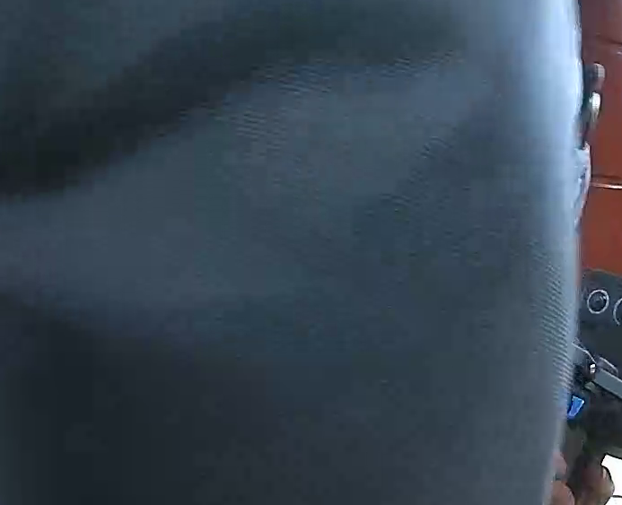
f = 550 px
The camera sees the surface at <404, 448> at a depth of 5.4 cm.
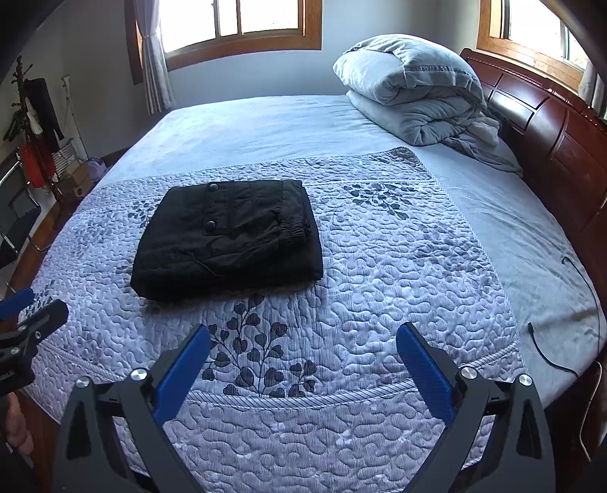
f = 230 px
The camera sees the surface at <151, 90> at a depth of 119.7 cm.
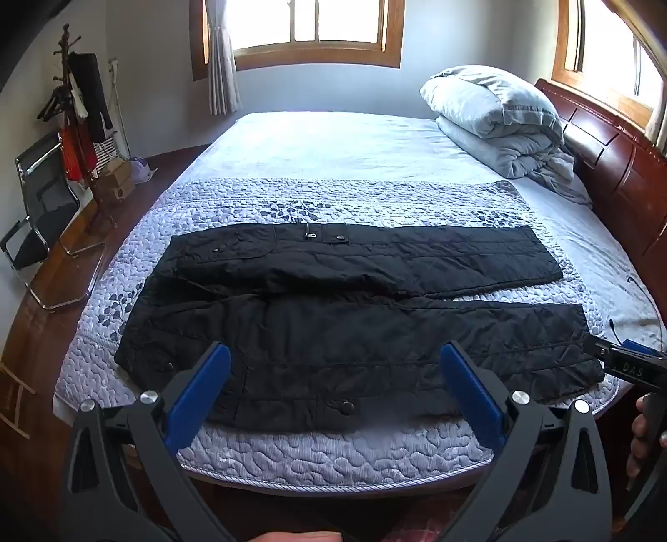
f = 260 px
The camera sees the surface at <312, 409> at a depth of 29.1 cm.
